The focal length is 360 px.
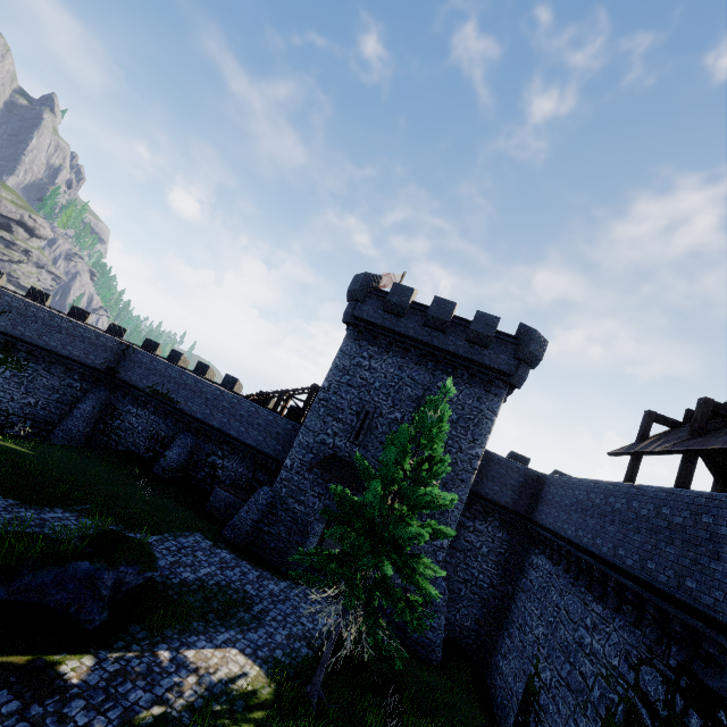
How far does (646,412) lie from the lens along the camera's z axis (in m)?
14.4

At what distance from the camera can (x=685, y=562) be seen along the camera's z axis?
28.0ft

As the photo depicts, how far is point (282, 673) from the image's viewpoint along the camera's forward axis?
38.4 feet

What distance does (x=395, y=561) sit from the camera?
10531mm

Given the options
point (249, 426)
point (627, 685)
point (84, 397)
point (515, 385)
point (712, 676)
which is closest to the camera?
point (712, 676)

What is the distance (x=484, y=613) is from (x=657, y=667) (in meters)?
12.8

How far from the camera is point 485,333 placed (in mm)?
19891

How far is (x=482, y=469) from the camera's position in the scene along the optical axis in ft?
70.0

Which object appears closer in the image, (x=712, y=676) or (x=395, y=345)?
(x=712, y=676)

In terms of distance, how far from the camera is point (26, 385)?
84.3 feet

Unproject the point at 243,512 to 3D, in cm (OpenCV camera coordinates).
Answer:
(-658, 820, 1995)

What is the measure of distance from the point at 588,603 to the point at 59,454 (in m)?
26.6

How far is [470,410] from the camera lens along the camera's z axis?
785 inches

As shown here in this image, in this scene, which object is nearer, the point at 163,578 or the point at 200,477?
the point at 163,578

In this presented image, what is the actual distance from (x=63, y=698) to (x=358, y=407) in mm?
15233

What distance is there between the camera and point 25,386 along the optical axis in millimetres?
25656

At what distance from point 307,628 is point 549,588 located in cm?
1038

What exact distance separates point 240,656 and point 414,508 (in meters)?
7.22

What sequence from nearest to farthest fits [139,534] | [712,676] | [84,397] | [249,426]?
[712,676], [139,534], [249,426], [84,397]

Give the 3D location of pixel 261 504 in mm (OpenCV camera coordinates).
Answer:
(-5602, 7793, 20031)

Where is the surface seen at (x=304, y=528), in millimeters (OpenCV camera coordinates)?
(-3168, 8952, 19688)

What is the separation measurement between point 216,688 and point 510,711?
12235 mm

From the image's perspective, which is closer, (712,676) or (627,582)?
(712,676)
